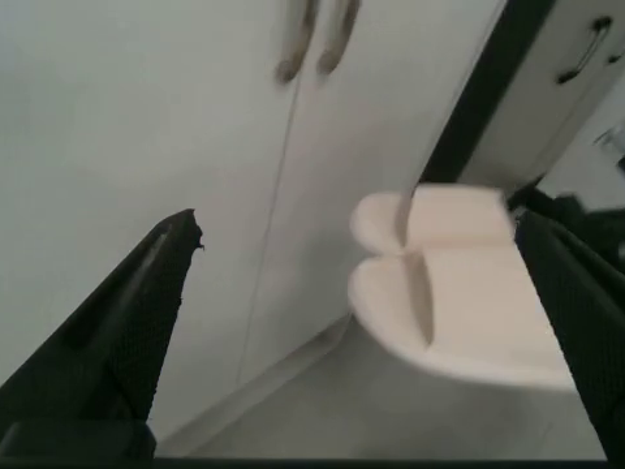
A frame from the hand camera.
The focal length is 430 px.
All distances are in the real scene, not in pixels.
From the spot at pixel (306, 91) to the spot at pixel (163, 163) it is 10 centimeters.
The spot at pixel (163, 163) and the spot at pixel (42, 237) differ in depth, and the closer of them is the spot at pixel (42, 237).
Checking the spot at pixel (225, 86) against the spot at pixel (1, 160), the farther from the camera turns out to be the spot at pixel (225, 86).
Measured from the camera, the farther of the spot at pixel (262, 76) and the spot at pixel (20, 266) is the spot at pixel (262, 76).
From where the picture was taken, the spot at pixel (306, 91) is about 26 centimeters away.
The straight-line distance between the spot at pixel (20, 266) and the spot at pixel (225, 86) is 12 centimeters.
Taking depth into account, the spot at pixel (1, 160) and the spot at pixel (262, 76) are 13 centimeters apart.
